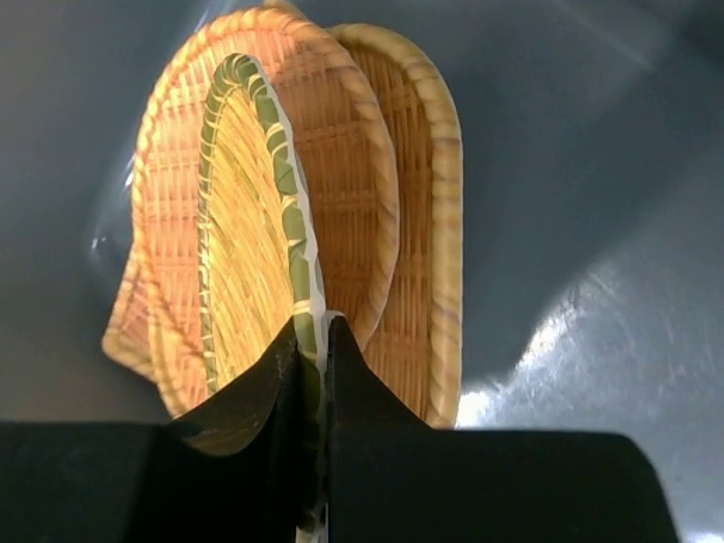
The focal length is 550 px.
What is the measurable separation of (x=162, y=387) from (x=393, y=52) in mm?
220

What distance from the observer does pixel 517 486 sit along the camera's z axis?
3.2cm

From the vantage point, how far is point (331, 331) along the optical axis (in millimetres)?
131

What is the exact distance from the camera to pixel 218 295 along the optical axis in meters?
0.221

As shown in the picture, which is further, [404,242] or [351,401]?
[404,242]

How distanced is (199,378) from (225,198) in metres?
0.132

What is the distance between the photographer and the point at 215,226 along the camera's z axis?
0.711 feet

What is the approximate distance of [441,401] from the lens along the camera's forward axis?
198mm

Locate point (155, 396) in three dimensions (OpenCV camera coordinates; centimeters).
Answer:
(-13.0, 7.8, 34.2)

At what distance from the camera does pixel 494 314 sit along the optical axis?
0.870 ft

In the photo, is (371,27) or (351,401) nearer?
(351,401)

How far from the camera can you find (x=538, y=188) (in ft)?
0.815

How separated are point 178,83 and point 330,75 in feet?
0.346

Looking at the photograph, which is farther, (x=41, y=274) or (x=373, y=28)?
(x=41, y=274)

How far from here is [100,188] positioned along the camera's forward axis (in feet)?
1.172

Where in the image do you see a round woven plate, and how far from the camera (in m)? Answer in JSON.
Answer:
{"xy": [249, 263], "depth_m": 0.189}

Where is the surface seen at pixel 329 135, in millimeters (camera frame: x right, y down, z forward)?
(-13, -53, 212)

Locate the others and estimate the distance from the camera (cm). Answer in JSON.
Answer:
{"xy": [420, 206], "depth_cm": 20.0}

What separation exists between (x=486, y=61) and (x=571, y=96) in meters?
0.042
